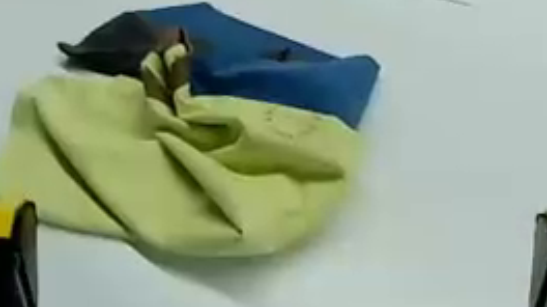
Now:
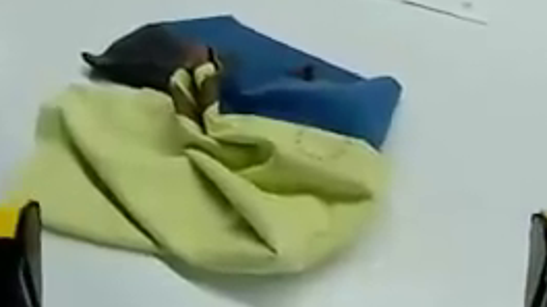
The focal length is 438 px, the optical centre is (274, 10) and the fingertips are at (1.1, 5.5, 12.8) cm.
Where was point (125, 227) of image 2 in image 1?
[96, 213]
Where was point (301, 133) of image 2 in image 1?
[271, 111]
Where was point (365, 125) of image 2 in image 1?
[339, 103]
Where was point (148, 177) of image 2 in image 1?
[119, 162]
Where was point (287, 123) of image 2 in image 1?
[258, 102]
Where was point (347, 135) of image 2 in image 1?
[317, 112]
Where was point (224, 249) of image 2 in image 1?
[192, 233]
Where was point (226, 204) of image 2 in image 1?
[196, 186]
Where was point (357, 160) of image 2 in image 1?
[328, 137]
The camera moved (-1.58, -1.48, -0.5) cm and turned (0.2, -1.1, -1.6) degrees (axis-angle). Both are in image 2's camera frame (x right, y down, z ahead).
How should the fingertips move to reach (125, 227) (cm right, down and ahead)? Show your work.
In image 1: (96, 213)
Lens distortion: too large to triangulate
Estimated depth ≈ 24.6 cm
Right of the camera ≈ -9.6 cm
Down from the camera ≈ 13.9 cm
From the fingertips = (right, down, depth) − fingertips = (-9.6, 13.9, 24.6) − (1.1, 5.5, 12.8) = (-10.7, 8.4, 11.8) cm
Between the fingers? no
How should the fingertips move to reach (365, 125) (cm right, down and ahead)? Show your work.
In image 1: (339, 103)
Lens distortion: too large to triangulate
Estimated depth ≈ 30.4 cm
Right of the camera ≈ 6.6 cm
Down from the camera ≈ 8.3 cm
From the fingertips = (right, down, depth) − fingertips = (6.6, 8.3, 30.4) − (1.1, 5.5, 12.8) = (5.5, 2.8, 17.6) cm
Between the fingers? no
